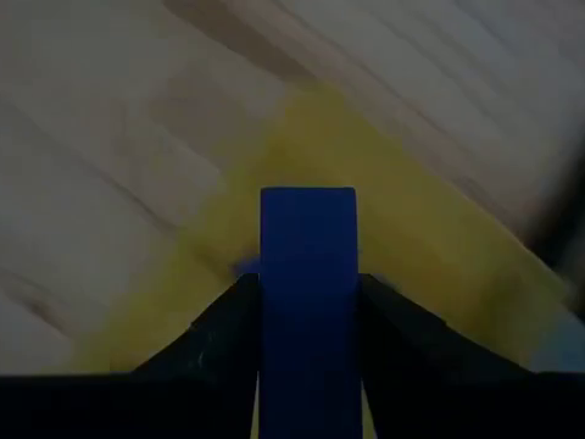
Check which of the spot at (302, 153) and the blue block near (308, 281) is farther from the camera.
The spot at (302, 153)
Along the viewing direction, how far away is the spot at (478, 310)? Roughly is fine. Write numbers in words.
Twenty-seven centimetres
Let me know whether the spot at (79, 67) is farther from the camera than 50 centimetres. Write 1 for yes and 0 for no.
0
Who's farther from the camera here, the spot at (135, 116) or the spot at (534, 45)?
The spot at (534, 45)
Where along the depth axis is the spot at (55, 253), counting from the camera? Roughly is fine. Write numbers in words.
Twenty-three centimetres
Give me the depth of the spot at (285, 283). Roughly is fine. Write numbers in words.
Nine centimetres
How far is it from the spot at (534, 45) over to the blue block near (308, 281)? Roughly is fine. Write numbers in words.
Thirty-one centimetres
